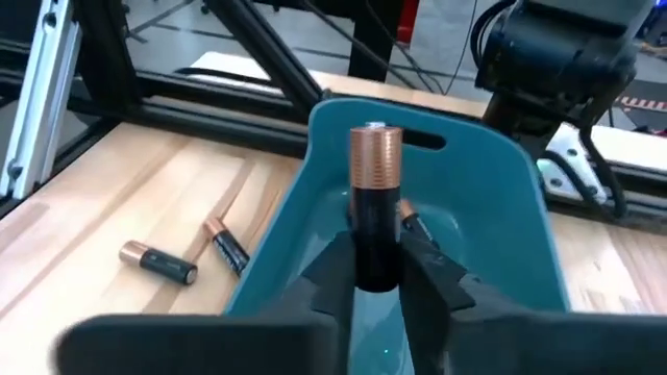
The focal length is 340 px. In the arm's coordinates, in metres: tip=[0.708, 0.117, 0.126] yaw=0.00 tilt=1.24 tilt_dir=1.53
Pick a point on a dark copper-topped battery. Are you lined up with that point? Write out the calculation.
Dark copper-topped battery: pixel (376, 139)
Spot straight below the gripper: (371, 246)
Error right in the image ≈ -0.004 m
Error up in the image ≈ 0.005 m
Image right, in the arm's axes = (cos(yaw), sin(yaw)) = (cos(0.00), sin(0.00)) = (1.000, 0.000)
Image up, in the arm's axes = (-sin(yaw), cos(yaw)) = (0.000, 1.000)
Move = error right * image right + error up * image up = -0.004 * (1.000, 0.000) + 0.005 * (0.000, 1.000) = (-0.004, 0.005) m
Target = tip + move = (0.708, 0.117) + (-0.004, 0.005) = (0.704, 0.122) m
Length of the move = sqrt((-0.004)^2 + 0.005^2) = 0.006 m
Lined up (within 0.02 m)? 0.006 < 0.02, so yes
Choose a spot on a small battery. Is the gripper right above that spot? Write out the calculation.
Small battery: pixel (140, 255)
Spot straight below the gripper: (371, 246)
Error right in the image ≈ -0.127 m
Error up in the image ≈ 0.064 m (as if seen from straight overhead; perspective puts the point's pixel below the landing spot)
Image right, in the arm's axes = (cos(yaw), sin(yaw)) = (cos(0.00), sin(0.00)) = (1.000, 0.000)
Image up, in the arm's axes = (-sin(yaw), cos(yaw)) = (0.000, 1.000)
Move = error right * image right + error up * image up = -0.127 * (1.000, 0.000) + 0.064 * (0.000, 1.000) = (-0.127, 0.064) m
Target = tip + move = (0.708, 0.117) + (-0.127, 0.064) = (0.581, 0.181) m
Length of the move = sqrt((-0.127)^2 + 0.064^2) = 0.142 m
Lined up (within 0.02 m)? 0.142 >= 0.02, so no
